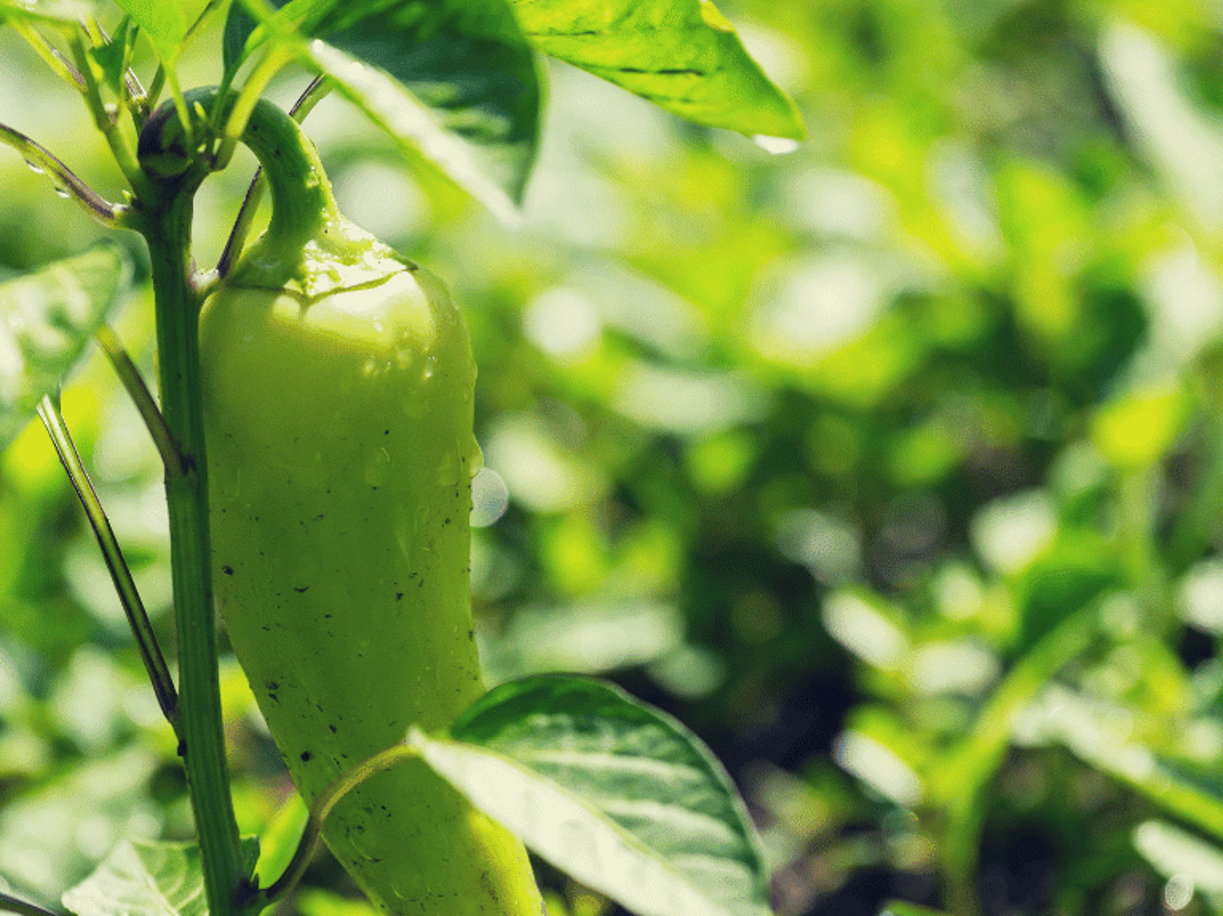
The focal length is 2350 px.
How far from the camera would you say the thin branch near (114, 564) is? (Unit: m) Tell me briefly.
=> It's roughly 0.354 metres from the lens.
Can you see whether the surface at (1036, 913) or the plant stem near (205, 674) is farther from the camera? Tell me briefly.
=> The farther one is the surface at (1036, 913).
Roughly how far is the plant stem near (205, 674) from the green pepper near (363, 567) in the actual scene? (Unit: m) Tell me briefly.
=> About 0.028 metres apart.
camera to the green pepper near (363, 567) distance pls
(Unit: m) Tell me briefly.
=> Estimated at 0.350 metres.
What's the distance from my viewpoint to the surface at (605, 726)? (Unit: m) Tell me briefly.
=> The camera is 0.331 metres from the surface at (605, 726).
